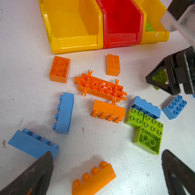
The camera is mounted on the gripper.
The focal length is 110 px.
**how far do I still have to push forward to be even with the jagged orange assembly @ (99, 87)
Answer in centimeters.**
The gripper's remaining advance to be level with the jagged orange assembly @ (99, 87) is 15.5 centimeters.

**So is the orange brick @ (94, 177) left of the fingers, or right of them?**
The orange brick @ (94, 177) lies to the gripper's left.

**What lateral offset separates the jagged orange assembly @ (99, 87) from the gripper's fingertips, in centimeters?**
The sideways correction needed to align the end effector with the jagged orange assembly @ (99, 87) is 1.2 centimeters to the left.

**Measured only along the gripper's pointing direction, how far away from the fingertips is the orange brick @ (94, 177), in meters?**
Ignoring sideways offset, the orange brick @ (94, 177) is ahead of the fingertips along the tool axis by 0.032 meters.

